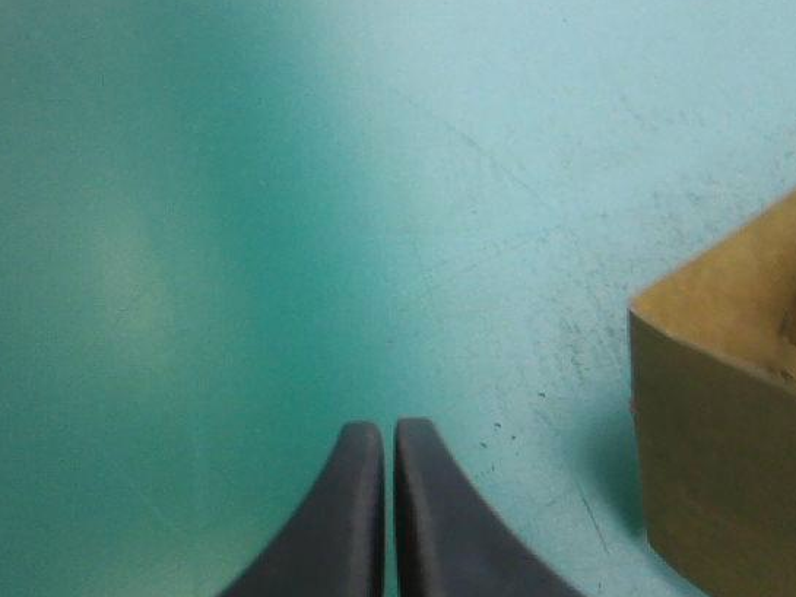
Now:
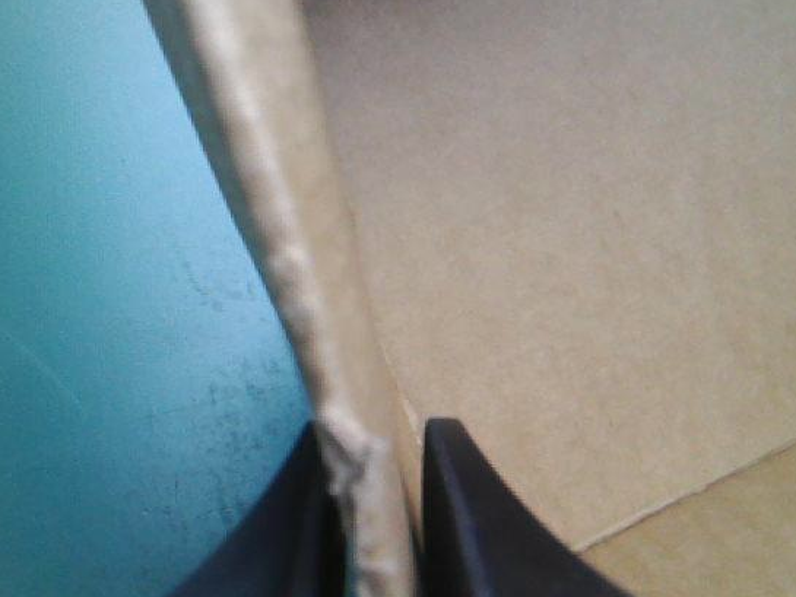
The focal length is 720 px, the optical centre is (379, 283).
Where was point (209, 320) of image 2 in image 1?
[649, 140]
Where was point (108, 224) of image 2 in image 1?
[557, 67]
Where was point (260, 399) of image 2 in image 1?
[699, 204]
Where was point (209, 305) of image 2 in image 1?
[648, 129]
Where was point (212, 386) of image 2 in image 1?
[656, 192]
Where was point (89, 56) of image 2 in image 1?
out of view
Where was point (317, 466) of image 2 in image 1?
on the gripper
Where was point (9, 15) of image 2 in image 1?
out of view
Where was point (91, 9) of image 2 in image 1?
out of view
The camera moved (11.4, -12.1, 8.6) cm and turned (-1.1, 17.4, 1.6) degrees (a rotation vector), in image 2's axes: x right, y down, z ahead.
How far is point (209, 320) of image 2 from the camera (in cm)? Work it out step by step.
Same point in image 1: (649, 140)
Lens distortion: small
Without the rotation = (649, 140) rotated by (1.1, -17.4, -1.6) degrees = (415, 131)
Disparity in x = 415 − 209 = 206 px
Pixels from centre = 415 − 379 = 36 px
Depth = (focal length × move right − pixels from centre × move ahead) / disparity = (720 × 11.4 − 36 × 8.6) / 206 = (8208 − 309.6) / 206 = 7898.4 / 206 = 38.3 cm
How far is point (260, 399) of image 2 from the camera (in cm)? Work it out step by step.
Same point in image 1: (699, 204)
Lens distortion: small
Without the rotation = (699, 204) rotated by (1.1, -17.4, -1.6) degrees = (460, 191)
Disparity in y = 191 − 399 = -208 px
Pixels from centre = 191 − 283 = -92 px
Depth = (focal length × move down − pixels from centre × move ahead) / disparity = (720 × (-12.1) − (-92) × 8.6) / (-208) = (-8712 − (-791.2)) / (-208) = -7920.8 / (-208) = 38.1 cm
